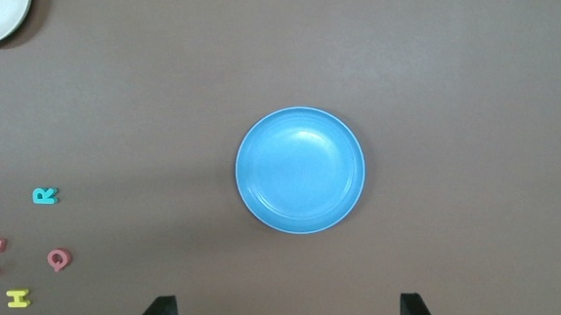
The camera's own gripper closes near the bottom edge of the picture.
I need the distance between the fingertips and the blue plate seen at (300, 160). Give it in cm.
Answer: 43.5
